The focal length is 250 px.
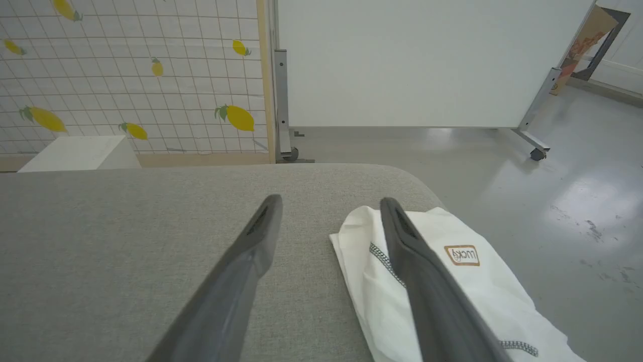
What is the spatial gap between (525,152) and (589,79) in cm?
179.6

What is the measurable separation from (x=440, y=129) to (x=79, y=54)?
144.6cm

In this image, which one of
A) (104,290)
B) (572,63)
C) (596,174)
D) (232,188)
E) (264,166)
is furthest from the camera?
(572,63)

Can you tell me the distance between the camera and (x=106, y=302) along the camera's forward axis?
19.2 centimetres

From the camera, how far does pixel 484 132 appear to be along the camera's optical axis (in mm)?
1298

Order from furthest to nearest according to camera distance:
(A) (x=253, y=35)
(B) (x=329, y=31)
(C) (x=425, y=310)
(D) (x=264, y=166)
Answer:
(B) (x=329, y=31)
(A) (x=253, y=35)
(D) (x=264, y=166)
(C) (x=425, y=310)

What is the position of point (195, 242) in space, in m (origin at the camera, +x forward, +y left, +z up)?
(0.248, 0.128, -0.063)

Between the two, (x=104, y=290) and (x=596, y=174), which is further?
(x=596, y=174)

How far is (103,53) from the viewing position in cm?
63.6

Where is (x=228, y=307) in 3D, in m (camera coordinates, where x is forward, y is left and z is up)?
(0.062, 0.023, -0.032)

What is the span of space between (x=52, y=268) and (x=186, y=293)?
0.131 meters

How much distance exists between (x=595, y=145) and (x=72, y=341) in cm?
201.5

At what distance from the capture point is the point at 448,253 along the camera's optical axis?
0.760 ft

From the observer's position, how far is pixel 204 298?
0.061 meters

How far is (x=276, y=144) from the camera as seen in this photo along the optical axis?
933 millimetres

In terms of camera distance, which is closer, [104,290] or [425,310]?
[425,310]

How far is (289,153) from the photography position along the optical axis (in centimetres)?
92.4

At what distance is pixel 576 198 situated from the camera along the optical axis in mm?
912

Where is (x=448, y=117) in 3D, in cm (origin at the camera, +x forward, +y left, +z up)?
(111.0, -58.0, 28.3)

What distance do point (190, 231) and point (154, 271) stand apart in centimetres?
5.2

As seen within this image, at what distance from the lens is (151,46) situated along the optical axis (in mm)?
644

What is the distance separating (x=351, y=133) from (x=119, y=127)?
92.0 cm

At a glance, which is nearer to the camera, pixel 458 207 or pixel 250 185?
pixel 250 185
